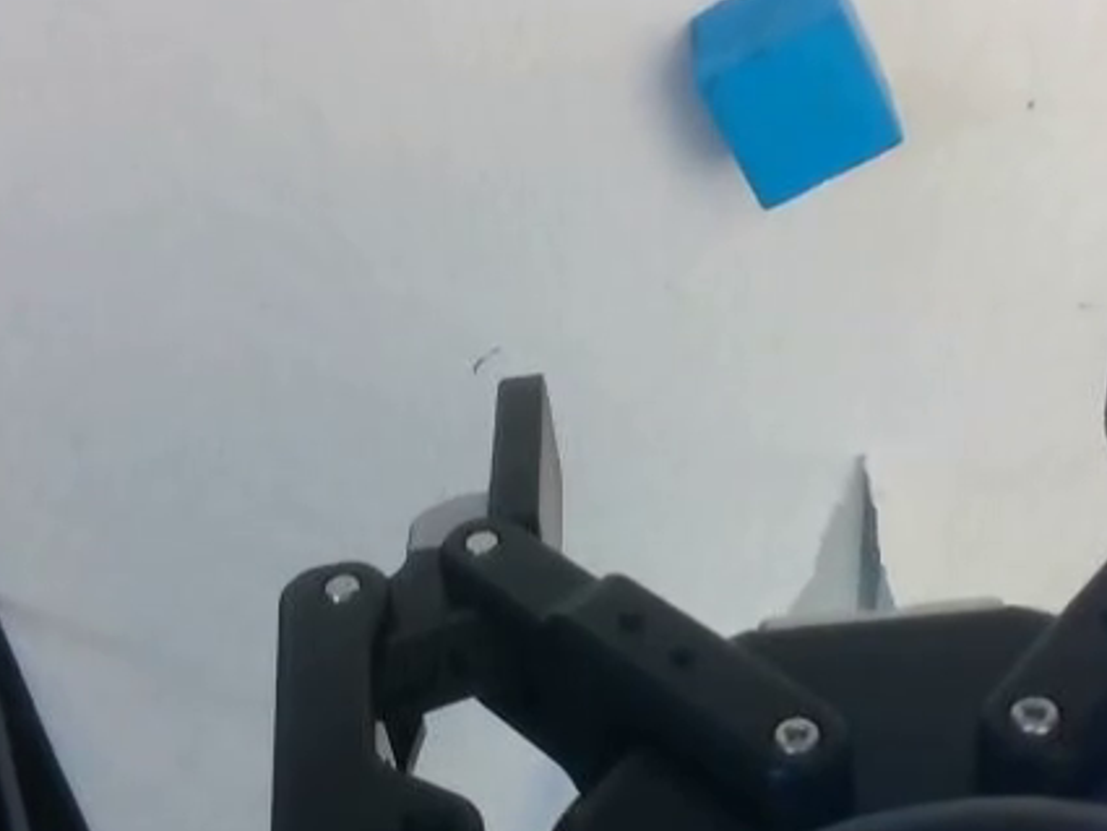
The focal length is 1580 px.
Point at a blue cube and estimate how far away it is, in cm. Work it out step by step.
Pixel: (795, 89)
Opposite edges: (713, 119), (865, 43)
Apparent size = sqrt((865 - 713)^2 + (119 - 43)^2) = 170 px
True size: about 5.0 cm
Distance from the camera = focal length * true size / apparent size = 1580 * 5.0 / 170 = 46.5 cm
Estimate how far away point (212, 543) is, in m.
0.67
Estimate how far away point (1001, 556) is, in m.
0.67
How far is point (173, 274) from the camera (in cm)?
59.0
